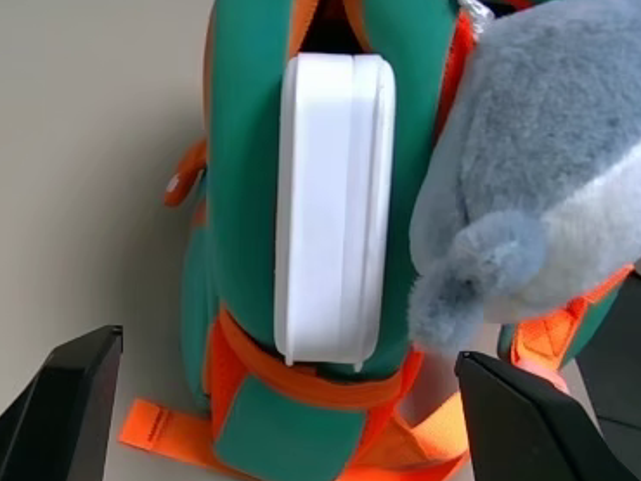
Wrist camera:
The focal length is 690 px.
How much distance separates the camera from the pencil case at x=333, y=206 in centimetres? No need to be exact. Approximately 18 centimeters
Can u tell how long the pencil case at x=333, y=206 is
[centimetres] No need to be exact. Approximately 9 centimeters
Tell me the width of the pencil case at x=333, y=206 in the real world. [centimetres] No need to be exact. Approximately 3 centimeters
